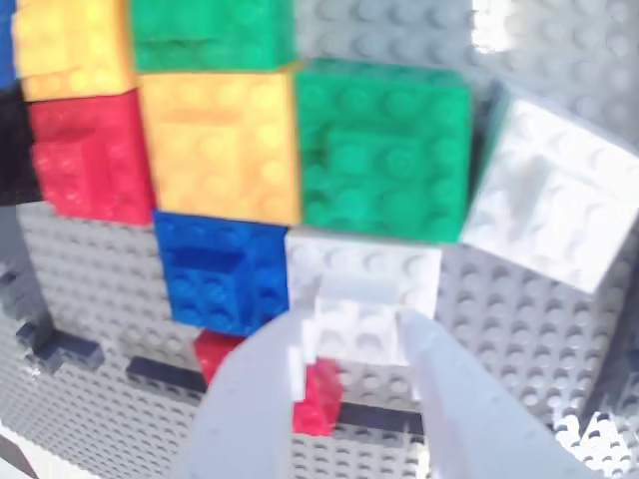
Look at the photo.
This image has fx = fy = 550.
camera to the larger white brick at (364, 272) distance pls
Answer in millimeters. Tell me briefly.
It's about 115 mm away.

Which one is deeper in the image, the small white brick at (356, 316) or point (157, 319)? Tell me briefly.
That would be point (157, 319).

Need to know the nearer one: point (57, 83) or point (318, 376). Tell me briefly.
point (57, 83)

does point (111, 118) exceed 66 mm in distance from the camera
yes

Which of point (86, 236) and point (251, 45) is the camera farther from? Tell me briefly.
My answer is point (86, 236).

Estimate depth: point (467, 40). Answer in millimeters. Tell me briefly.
Maybe 108 mm.

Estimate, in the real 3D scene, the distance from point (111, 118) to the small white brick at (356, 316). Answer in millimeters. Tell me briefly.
My estimate is 69 mm.

